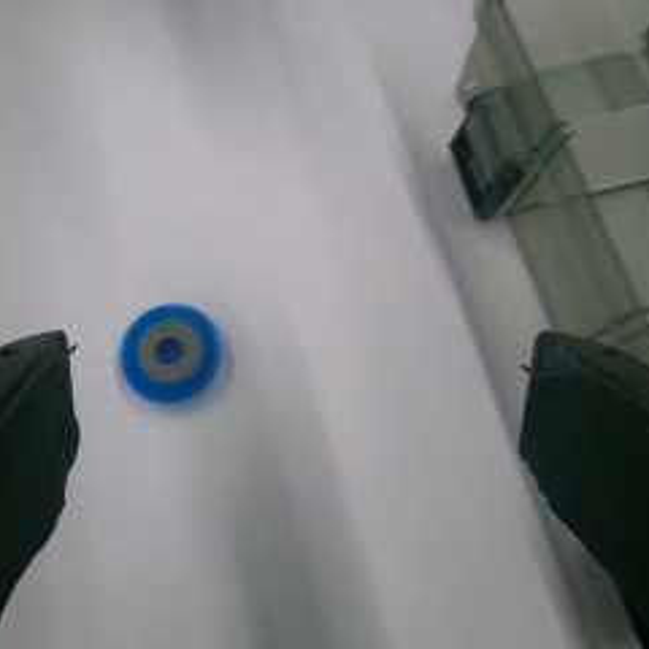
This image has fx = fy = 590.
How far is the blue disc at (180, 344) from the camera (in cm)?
16.5
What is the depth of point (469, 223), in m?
0.177
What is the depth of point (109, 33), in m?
0.207
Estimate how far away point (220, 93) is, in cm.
19.7
